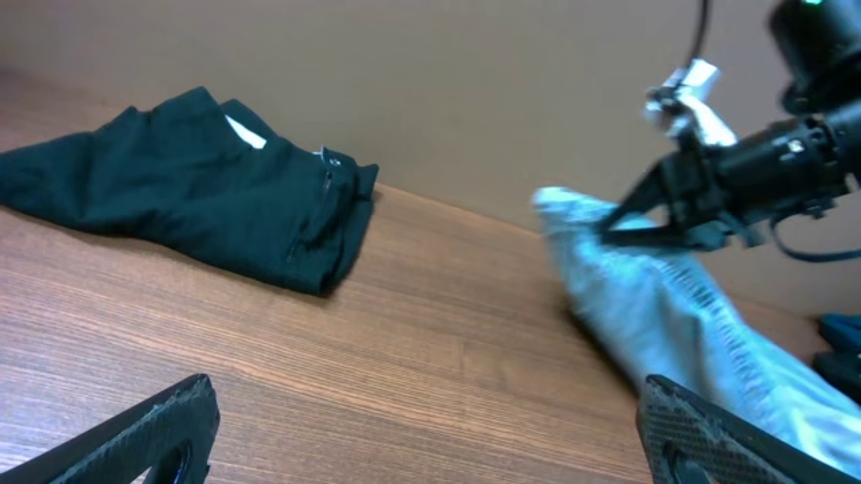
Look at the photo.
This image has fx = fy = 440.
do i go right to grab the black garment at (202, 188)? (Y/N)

N.

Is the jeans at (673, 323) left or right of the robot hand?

Right.

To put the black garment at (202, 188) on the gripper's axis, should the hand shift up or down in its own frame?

Down.

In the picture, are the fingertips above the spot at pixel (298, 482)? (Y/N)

Y.

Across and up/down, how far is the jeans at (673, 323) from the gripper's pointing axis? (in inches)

Right 7.5 in and down 5.3 in.

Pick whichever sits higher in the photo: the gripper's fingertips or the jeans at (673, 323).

The jeans at (673, 323).

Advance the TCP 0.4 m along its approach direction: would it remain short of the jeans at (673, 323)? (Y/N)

N.

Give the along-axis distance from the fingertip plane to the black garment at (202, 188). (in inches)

Approximately 13.1 in.

